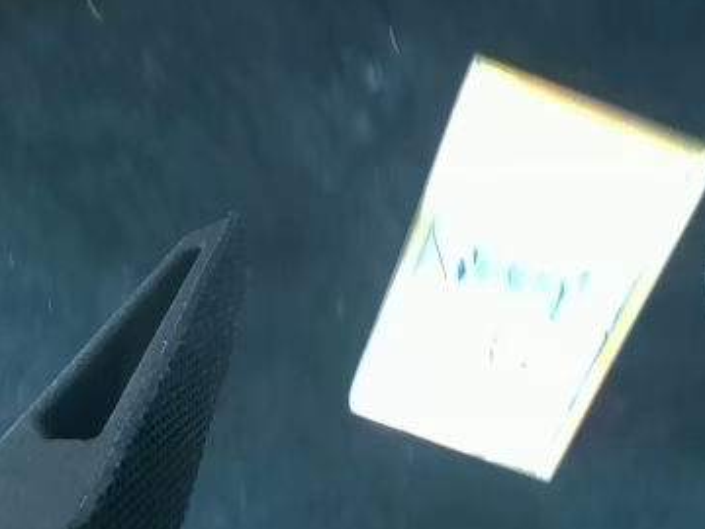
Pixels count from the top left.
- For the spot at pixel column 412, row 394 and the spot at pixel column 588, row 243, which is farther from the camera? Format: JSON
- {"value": "spot at pixel column 412, row 394"}
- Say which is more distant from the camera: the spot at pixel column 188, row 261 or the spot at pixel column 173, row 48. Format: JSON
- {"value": "spot at pixel column 173, row 48"}
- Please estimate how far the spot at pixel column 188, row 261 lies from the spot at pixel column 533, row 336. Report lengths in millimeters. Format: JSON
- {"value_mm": 83}
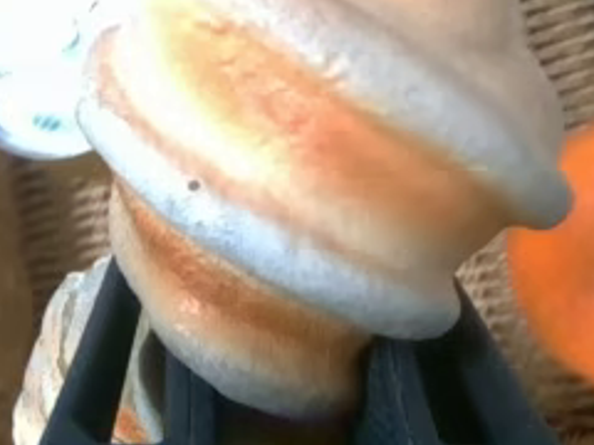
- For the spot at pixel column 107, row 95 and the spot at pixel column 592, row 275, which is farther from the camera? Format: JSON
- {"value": "spot at pixel column 592, row 275"}
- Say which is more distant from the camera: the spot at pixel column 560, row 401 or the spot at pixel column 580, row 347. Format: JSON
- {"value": "spot at pixel column 560, row 401"}
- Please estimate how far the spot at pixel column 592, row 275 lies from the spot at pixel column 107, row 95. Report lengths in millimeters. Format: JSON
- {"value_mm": 132}
